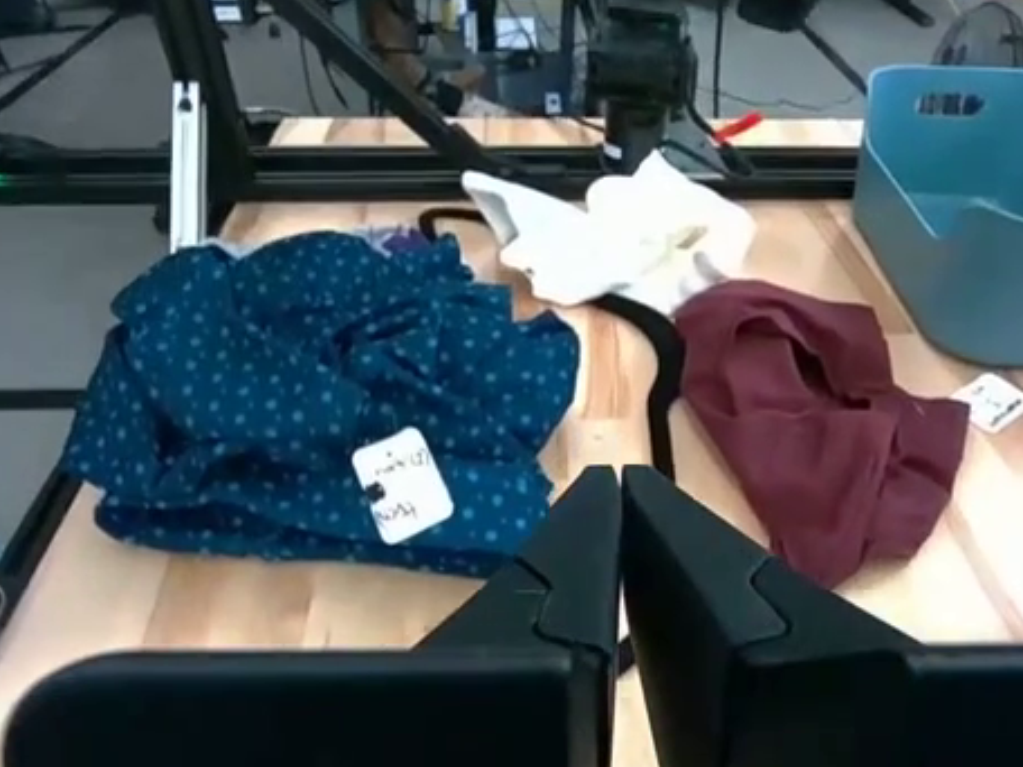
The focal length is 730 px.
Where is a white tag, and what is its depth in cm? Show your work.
Location: (395, 469)
Opposite edges: (384, 440), (421, 529)
Size in pixels = √((421 − 384)² + (529 − 440)²) = 96 px
Physical size ≈ 4.8 cm
Distance = focal length × physical size ÷ size in pixels = 730 × 4.8 ÷ 96 = 36.5 cm
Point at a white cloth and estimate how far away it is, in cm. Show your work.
Location: (653, 245)
Opposite edges: (501, 249), (753, 224)
Size in pixels = √((753 − 501)² + (249 − 224)²) = 253 px
Physical size ≈ 19.6 cm
Distance = focal length × physical size ÷ size in pixels = 730 × 19.6 ÷ 253 = 56.6 cm
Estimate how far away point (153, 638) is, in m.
0.344
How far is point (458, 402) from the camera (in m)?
0.369
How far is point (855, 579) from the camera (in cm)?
38.0
